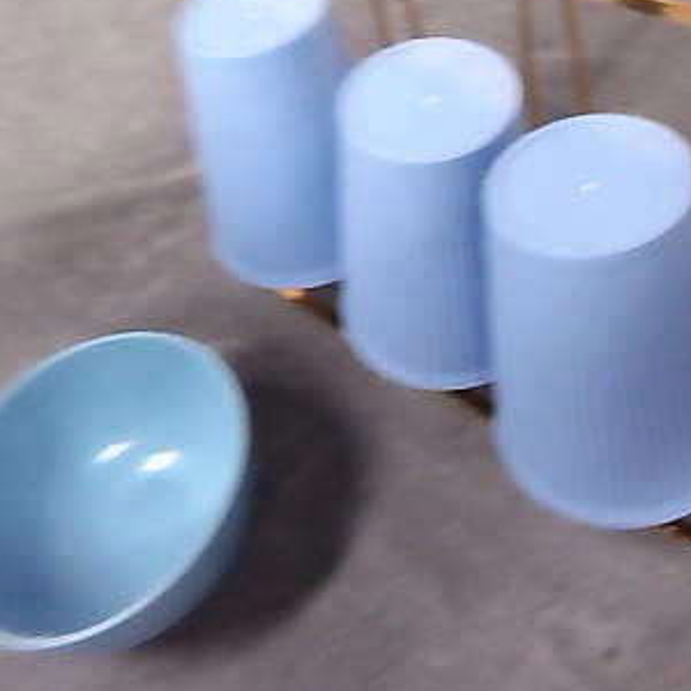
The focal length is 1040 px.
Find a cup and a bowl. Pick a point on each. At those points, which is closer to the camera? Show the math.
Cup: pixel (616, 344), depth ≈ 27.7 cm
Bowl: pixel (104, 526), depth ≈ 40.9 cm
Comparison: 27.7 < 40.9
Closer: cup
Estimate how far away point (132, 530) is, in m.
0.41
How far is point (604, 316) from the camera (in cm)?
27.2
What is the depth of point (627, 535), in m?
0.36
